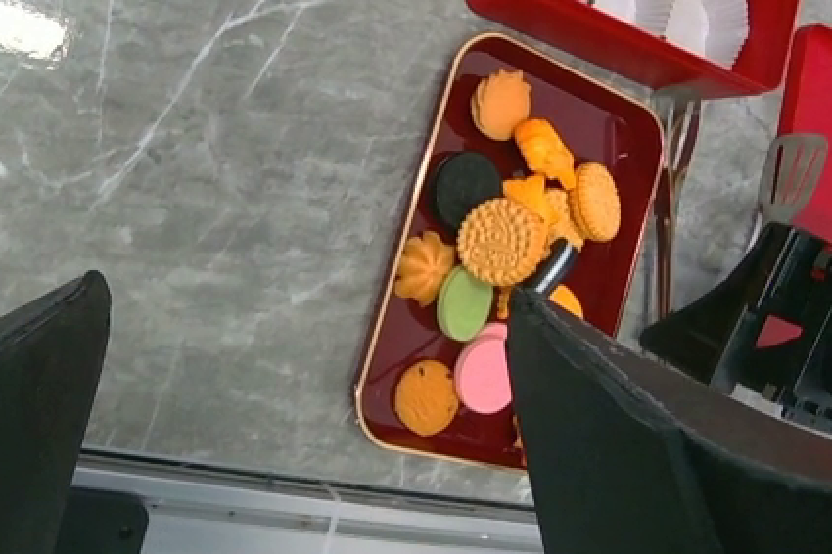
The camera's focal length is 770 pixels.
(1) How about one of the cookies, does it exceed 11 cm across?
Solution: No.
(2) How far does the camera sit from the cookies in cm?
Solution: Roughly 41.3 cm.
